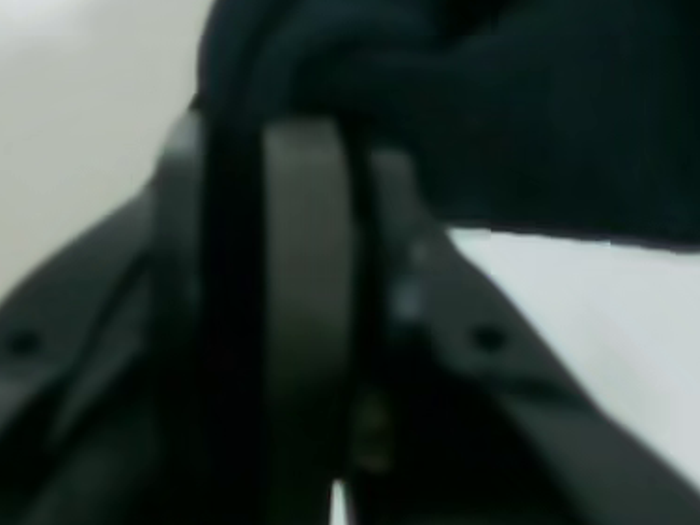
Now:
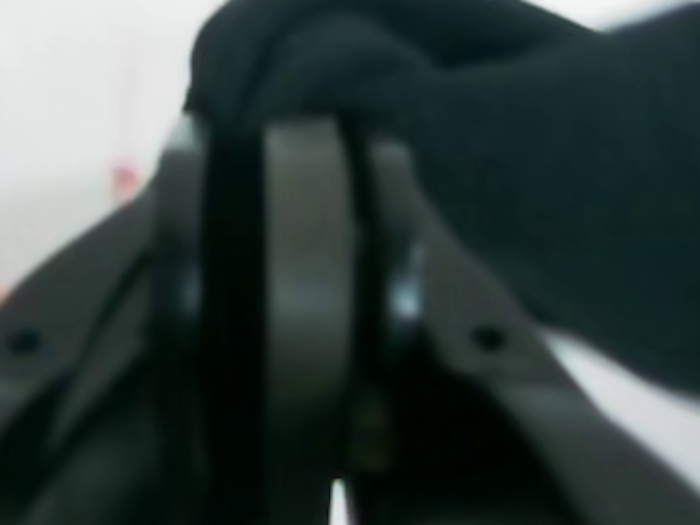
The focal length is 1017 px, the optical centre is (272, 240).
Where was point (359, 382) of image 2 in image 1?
on the gripper
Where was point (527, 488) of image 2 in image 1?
on the gripper
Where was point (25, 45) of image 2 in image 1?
out of view
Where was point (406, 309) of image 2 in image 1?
on the gripper
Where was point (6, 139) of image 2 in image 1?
out of view
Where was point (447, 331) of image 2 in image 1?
on the gripper
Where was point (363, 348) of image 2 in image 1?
on the gripper
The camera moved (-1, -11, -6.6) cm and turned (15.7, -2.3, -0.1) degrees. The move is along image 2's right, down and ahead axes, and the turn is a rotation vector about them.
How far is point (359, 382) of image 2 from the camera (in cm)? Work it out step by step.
Match in image 1: it moves with the camera, so can't triangulate
Depth by eye ~ 9.6 cm
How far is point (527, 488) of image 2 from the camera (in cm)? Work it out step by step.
Match in image 1: it moves with the camera, so can't triangulate
Depth by eye ~ 7.4 cm
